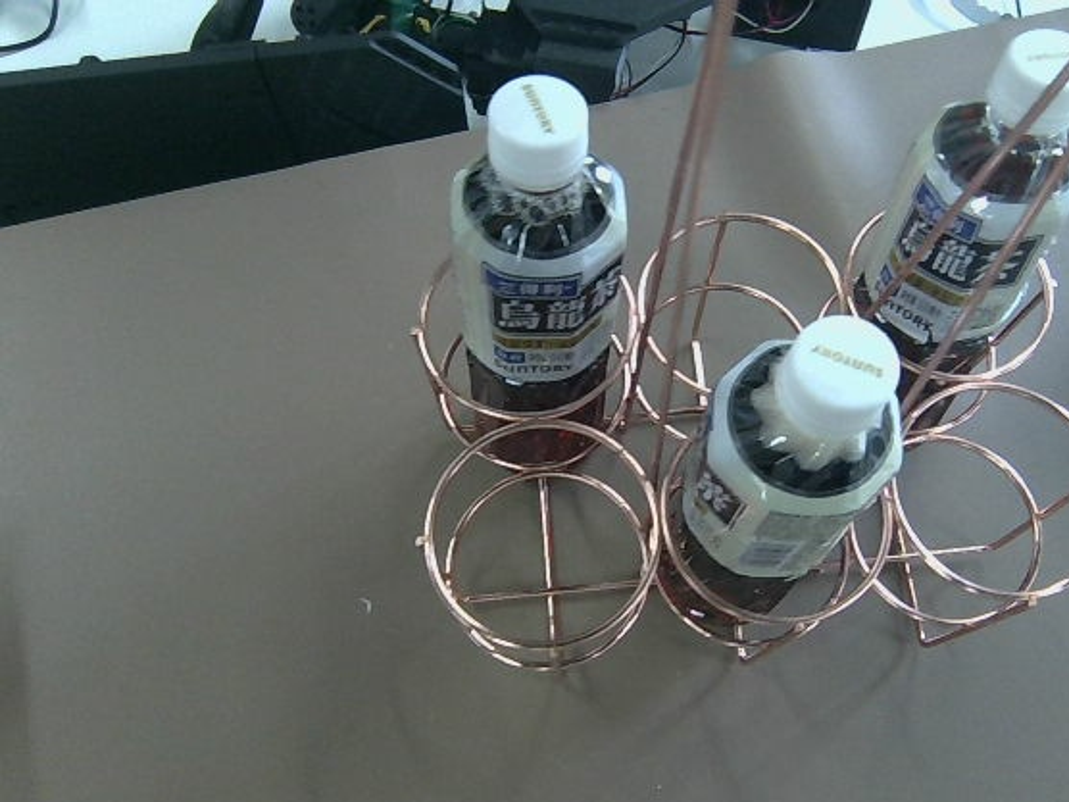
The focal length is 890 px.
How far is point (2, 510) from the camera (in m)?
0.44
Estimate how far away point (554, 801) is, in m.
0.41
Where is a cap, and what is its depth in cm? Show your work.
Location: (535, 114)
Endpoints: (489, 133), (587, 133)
Span in the image = 587 - 489 = 98 px
Physical span ≈ 3.0 cm
Distance = focal length * physical span / span in the image = 890 * 3.0 / 98 = 27.2 cm
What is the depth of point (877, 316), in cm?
37.8
